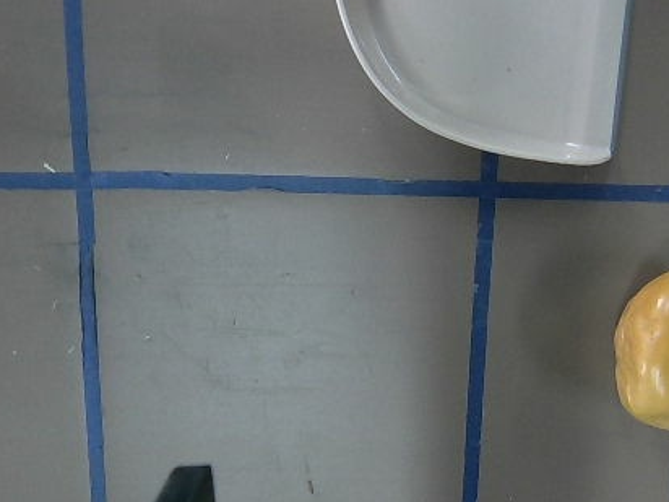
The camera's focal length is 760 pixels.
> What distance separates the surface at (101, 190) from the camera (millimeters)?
463 millimeters
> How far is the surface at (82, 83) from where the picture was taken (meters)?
0.453 meters
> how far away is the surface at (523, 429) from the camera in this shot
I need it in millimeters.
467 millimeters
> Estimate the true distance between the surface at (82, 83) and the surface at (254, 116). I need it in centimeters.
10.0 centimeters
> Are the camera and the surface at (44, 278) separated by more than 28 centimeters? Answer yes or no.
Yes
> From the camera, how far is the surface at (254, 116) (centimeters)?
44.9 centimeters
